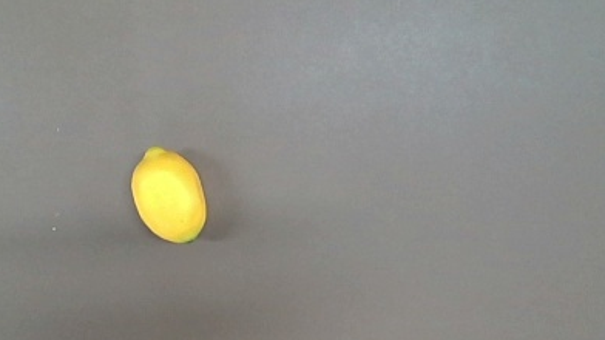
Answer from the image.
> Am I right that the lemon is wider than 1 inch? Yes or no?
yes
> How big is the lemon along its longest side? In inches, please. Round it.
My estimate is 3 inches.
